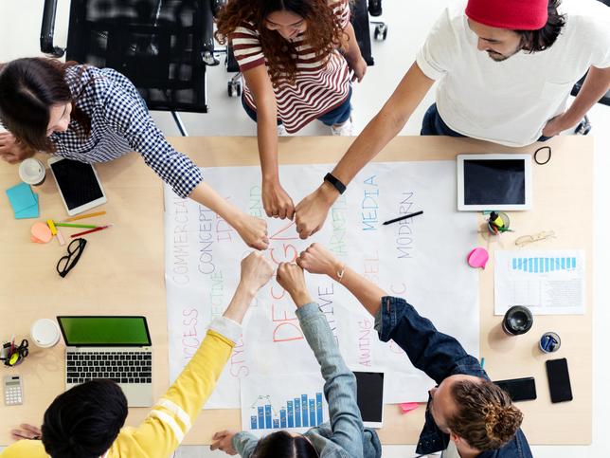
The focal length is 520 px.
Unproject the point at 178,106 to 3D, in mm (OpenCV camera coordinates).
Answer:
(-462, -447, 1911)

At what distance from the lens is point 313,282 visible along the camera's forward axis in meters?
1.67

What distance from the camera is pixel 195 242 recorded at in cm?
167

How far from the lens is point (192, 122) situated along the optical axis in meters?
2.35

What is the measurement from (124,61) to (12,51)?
878mm

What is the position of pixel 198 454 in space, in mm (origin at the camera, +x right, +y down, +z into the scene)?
(-422, 892, 2068)

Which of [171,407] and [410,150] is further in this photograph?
[410,150]

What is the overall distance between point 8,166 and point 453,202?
1.41 m

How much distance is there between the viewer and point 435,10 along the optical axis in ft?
7.77

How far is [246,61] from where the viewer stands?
1.43 metres

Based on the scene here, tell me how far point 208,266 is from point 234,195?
0.24m

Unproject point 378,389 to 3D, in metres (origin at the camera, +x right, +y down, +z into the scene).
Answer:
(0.23, 0.51, 1.65)

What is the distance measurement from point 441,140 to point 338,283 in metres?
0.55

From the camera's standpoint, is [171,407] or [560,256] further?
[560,256]

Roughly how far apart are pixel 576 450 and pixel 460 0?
1914mm

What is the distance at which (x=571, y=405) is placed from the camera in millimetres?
1639

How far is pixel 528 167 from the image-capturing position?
5.32 feet

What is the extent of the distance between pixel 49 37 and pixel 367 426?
168cm

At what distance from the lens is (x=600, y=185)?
7.27 ft

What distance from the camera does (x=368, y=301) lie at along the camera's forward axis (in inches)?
57.1

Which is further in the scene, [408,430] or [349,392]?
[408,430]
